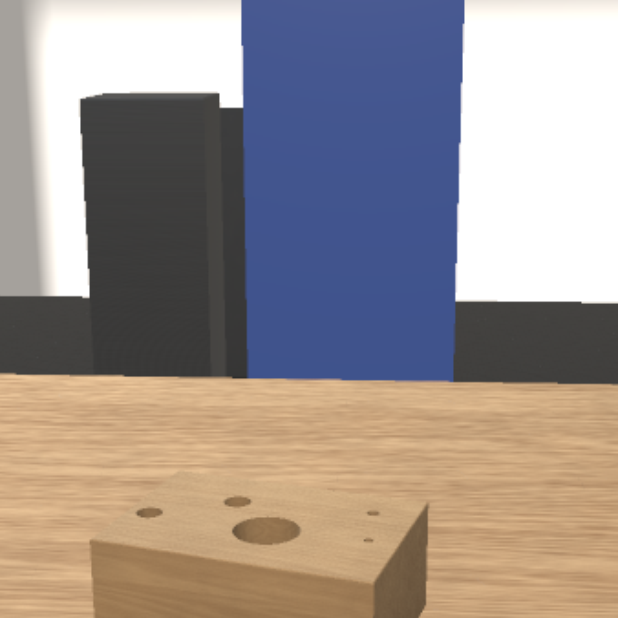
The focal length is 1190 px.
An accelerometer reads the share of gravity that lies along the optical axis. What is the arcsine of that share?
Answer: 13°
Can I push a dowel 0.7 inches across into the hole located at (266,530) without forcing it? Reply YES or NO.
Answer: YES
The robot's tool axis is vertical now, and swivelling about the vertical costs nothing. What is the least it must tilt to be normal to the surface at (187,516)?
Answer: 0°
